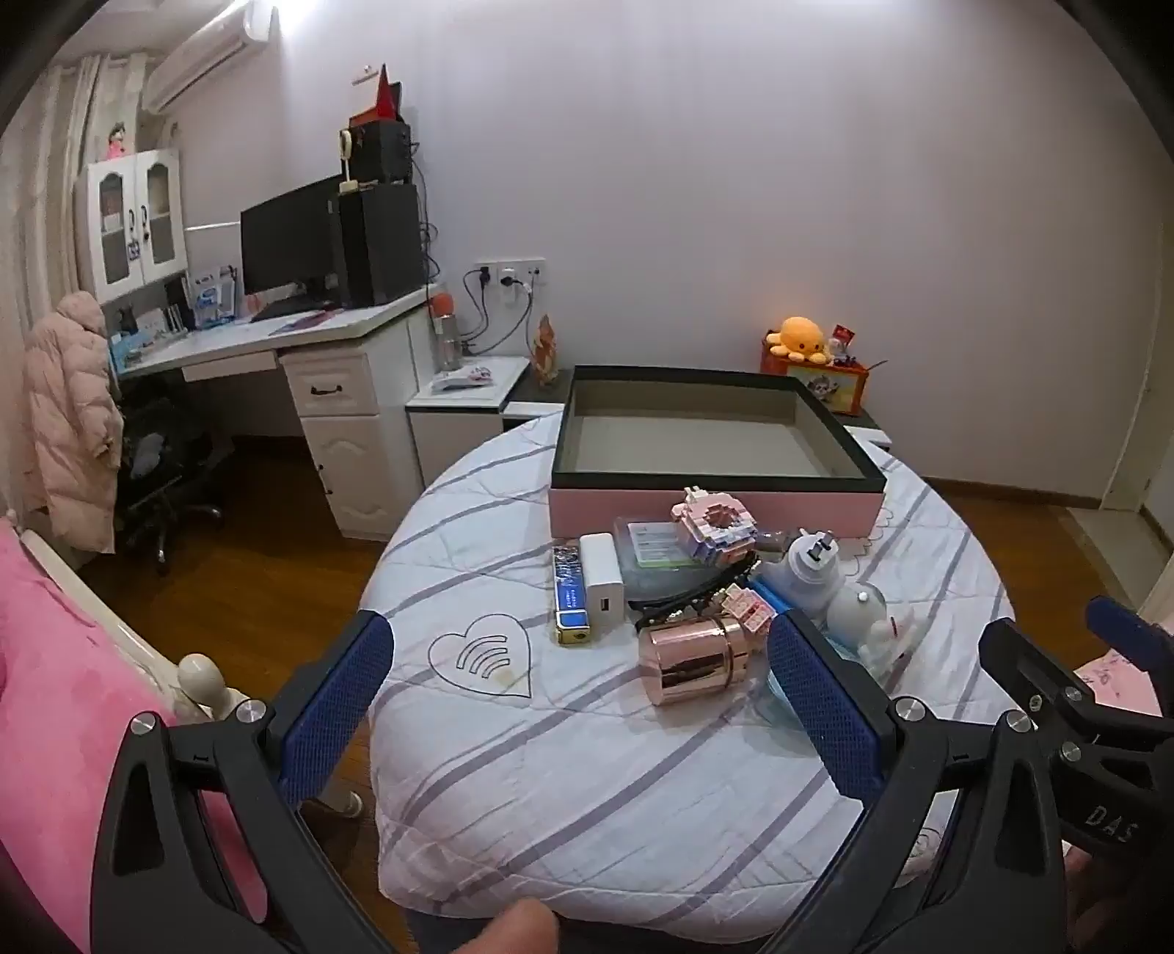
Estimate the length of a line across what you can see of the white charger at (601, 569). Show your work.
True size ~ 6.5 cm
Edge pixels: (597, 534), (609, 630)
Size in the image = sqrt((609 - 597)**2 + (630 - 534)**2) = 97 px
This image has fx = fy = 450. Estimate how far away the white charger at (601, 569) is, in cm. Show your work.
Distance from the camera = focal length * true size / size in the image = 450 * 6.5 / 97 = 30.2 cm
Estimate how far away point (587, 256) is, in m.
1.333
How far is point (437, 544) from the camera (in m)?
0.348
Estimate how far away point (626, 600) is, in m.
0.298
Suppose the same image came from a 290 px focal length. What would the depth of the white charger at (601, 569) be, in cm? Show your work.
Distance from the camera = focal length * true size / size in the image = 290 * 6.5 / 97 = 19.4 cm
